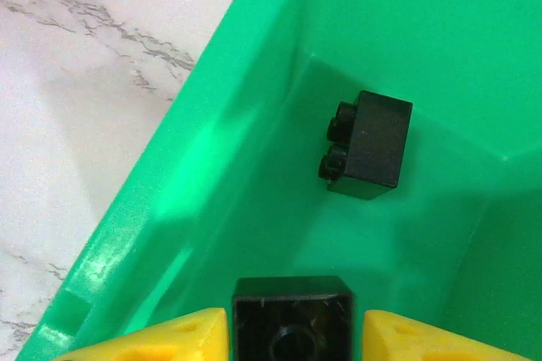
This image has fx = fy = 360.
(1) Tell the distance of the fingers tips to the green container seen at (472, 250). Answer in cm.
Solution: 9
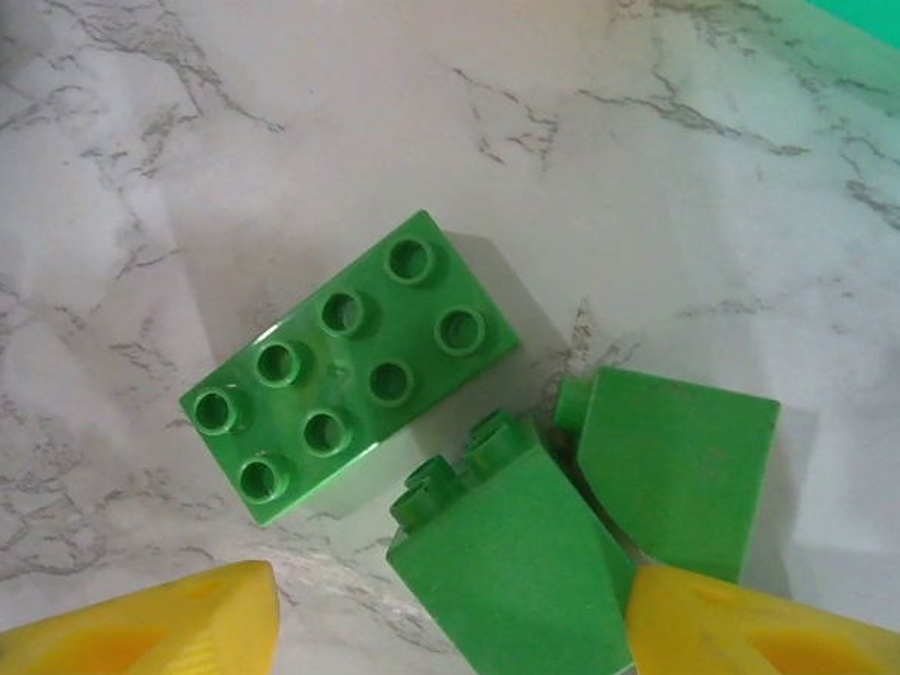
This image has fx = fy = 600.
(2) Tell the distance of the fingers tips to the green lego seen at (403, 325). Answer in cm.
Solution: 5
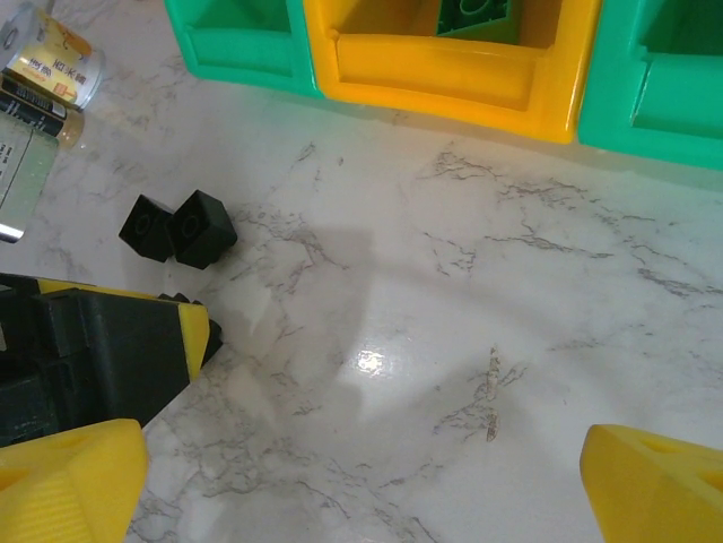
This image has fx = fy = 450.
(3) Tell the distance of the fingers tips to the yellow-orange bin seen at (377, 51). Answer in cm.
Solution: 15
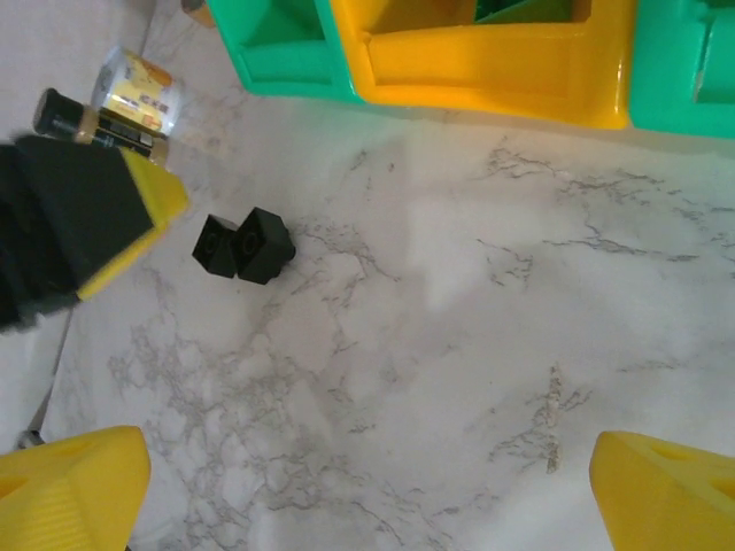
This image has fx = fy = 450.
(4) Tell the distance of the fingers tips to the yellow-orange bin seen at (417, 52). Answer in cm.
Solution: 14
